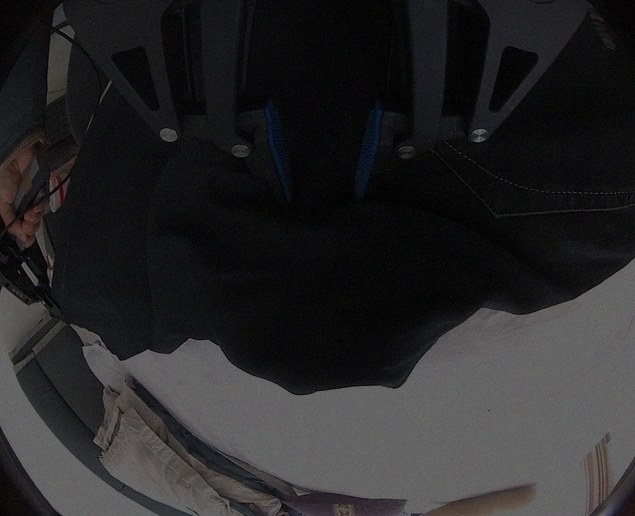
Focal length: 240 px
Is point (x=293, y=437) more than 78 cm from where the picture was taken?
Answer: no
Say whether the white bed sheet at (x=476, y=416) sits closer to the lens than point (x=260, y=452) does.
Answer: yes
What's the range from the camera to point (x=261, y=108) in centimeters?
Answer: 6.5 cm
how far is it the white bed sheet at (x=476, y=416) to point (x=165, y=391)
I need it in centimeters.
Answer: 75.0 cm
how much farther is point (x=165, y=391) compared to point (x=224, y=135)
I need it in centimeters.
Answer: 45.9 cm
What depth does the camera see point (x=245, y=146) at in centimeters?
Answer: 7.8 cm
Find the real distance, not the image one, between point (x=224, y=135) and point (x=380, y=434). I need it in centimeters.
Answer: 36.3 cm
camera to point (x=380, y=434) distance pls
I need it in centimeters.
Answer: 26.5 cm
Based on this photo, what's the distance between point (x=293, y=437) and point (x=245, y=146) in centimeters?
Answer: 46.1 cm
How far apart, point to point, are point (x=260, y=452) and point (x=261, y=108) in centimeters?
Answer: 74.8 cm
